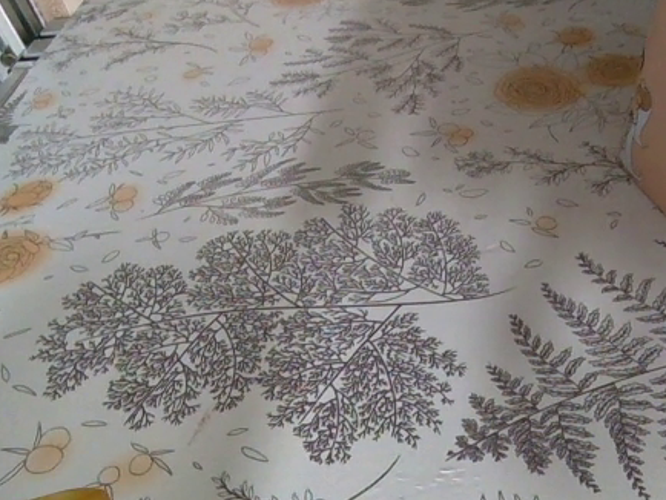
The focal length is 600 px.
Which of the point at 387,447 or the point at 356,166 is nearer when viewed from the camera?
the point at 387,447

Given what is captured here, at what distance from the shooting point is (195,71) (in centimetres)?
34.0

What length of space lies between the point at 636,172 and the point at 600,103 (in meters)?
0.06

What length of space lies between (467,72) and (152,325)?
19.4cm

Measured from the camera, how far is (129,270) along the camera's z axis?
235 millimetres

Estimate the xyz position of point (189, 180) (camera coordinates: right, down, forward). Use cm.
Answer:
(-6.1, -3.0, 27.0)

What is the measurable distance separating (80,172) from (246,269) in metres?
0.11

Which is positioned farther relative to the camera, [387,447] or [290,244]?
[290,244]

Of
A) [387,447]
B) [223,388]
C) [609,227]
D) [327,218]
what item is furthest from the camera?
[327,218]

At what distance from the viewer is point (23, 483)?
17.8cm

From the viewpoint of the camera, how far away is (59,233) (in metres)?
0.26

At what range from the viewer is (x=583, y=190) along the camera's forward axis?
22.8 centimetres

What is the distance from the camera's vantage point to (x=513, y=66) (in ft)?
0.98

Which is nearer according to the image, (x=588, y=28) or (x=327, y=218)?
(x=327, y=218)

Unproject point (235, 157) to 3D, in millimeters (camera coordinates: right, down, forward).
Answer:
(-43, -41, 278)

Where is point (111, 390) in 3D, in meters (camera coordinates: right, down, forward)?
(-0.071, 0.045, 0.197)

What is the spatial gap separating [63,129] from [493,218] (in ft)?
0.72

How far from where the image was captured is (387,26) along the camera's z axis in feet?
1.14

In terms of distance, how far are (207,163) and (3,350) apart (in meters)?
0.11

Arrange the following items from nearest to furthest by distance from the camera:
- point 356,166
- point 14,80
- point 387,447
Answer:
1. point 387,447
2. point 356,166
3. point 14,80

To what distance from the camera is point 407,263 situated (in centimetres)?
21.6

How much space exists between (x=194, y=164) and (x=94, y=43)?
0.16 m

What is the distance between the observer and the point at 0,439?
190 mm
